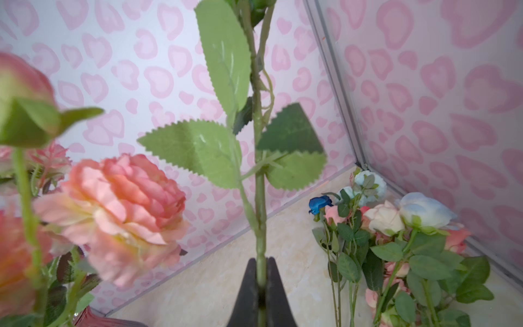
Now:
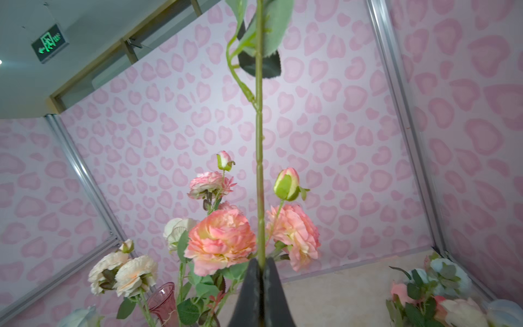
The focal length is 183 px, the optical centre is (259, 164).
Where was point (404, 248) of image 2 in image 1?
[333, 172]
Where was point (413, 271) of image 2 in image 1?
[342, 190]
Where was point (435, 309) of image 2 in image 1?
[362, 220]
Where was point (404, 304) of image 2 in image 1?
[337, 224]
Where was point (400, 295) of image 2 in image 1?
[333, 217]
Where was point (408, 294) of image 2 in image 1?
[338, 214]
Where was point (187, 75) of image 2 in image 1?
out of view
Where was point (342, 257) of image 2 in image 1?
[281, 197]
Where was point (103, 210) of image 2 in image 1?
out of view
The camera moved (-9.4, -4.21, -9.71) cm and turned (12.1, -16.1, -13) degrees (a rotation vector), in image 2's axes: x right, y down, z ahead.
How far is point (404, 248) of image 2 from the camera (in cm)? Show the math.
Match in image 1: (333, 172)
Lens distortion: small
Without the rotation = (333, 172) rotated by (-12.1, 16.1, 13) degrees = (398, 244)
Shift in x = 398 - 404 = -6 px, too small to triangulate
Depth by eye ≈ 62.9 cm
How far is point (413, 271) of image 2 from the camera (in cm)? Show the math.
Match in image 1: (342, 190)
Lens distortion: small, but non-square pixels can throw off triangulation
Depth by eye ≈ 47.6 cm
